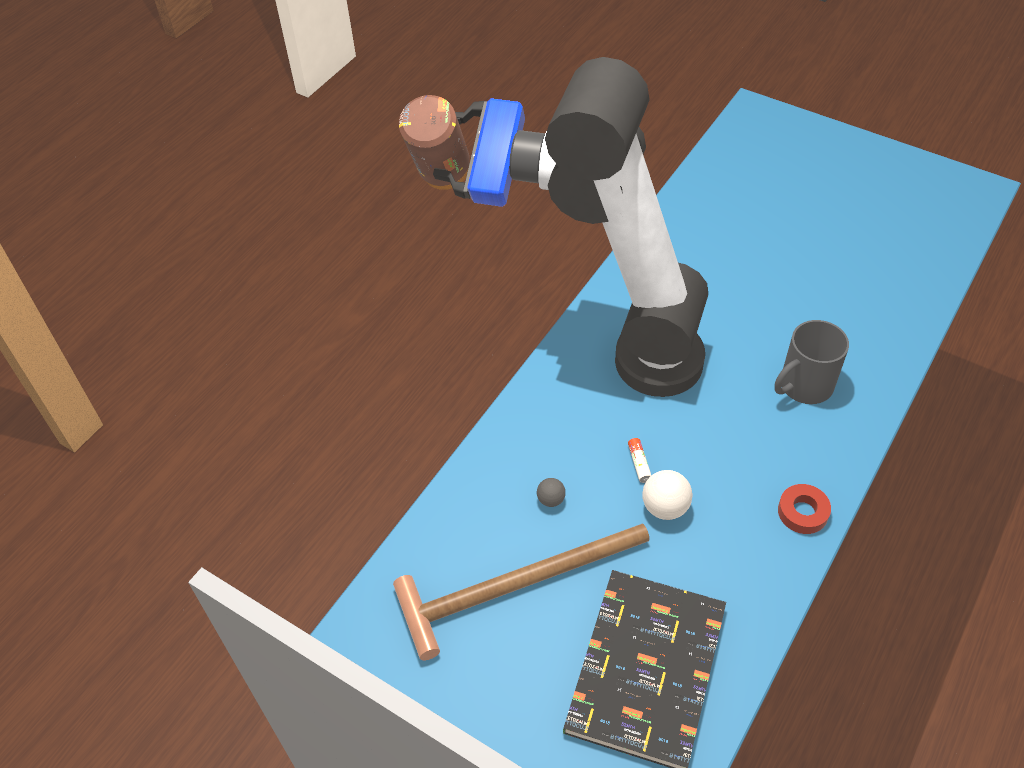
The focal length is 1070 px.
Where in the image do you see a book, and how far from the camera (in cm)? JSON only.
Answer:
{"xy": [646, 670], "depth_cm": 130.5}

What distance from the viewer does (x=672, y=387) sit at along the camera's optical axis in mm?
1561

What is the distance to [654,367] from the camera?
1570 millimetres

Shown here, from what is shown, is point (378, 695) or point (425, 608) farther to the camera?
point (425, 608)

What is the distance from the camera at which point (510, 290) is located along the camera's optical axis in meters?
2.825

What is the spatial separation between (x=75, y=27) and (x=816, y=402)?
307.5cm

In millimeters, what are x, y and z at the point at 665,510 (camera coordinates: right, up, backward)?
(203, -167, -1412)

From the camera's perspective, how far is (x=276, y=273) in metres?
2.886

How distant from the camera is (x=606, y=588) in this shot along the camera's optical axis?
54.11 inches

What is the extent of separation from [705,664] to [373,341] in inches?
63.20

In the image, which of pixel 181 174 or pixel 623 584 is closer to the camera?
pixel 623 584

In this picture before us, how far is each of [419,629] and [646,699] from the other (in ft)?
0.958

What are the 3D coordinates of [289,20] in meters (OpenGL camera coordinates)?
(-0.653, 1.067, -3.131)

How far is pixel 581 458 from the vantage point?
1519 millimetres

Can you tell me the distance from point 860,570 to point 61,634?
1710 millimetres

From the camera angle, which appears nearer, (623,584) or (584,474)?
(623,584)

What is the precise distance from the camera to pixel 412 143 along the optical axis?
1.354 metres

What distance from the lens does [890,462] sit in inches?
97.01
